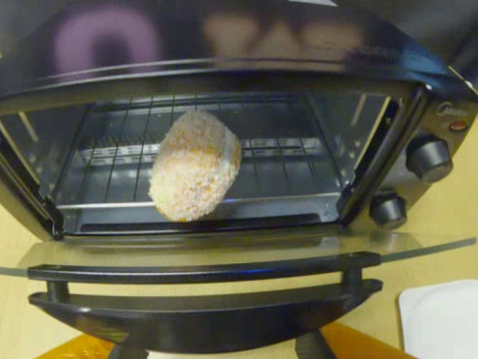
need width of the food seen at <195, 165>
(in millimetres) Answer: 57 mm
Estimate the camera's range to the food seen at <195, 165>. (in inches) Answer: 7.8 in
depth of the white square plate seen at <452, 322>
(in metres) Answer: 0.227 m
